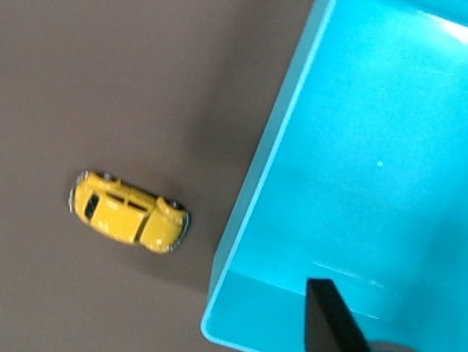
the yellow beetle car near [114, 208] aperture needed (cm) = 5
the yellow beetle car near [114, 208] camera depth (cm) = 48
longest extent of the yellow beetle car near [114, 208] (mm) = 112
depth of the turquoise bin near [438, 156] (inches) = 19
